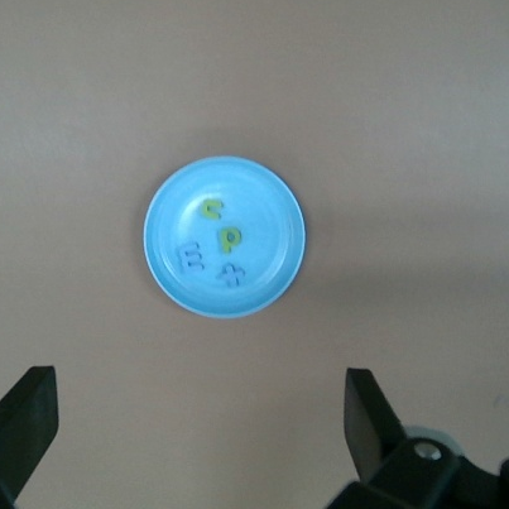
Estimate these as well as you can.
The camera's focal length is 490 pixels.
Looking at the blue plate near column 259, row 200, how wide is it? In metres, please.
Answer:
About 0.201 metres
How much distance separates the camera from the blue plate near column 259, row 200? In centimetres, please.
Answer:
About 62.5 centimetres
